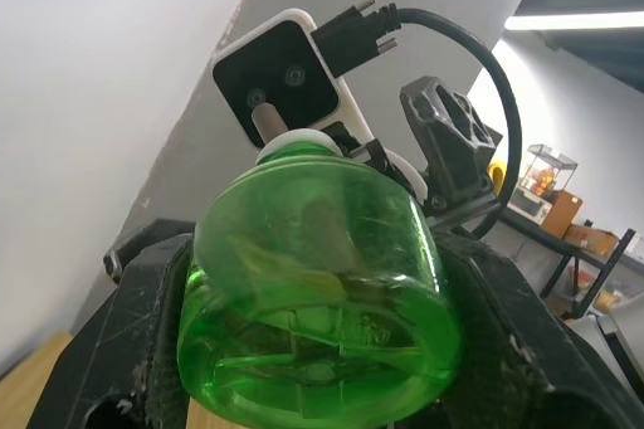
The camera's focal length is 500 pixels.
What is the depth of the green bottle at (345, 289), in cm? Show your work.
Real size ≈ 3.9 cm
Edge pixels: (192, 265), (450, 306)
Size in the image = √((450 - 192)² + (306 - 265)²) = 261 px
Depth = focal length × real size / size in the image = 500 × 3.9 / 261 = 7.5 cm
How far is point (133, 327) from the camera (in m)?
0.066
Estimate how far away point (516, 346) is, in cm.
6.1
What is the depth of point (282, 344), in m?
0.072
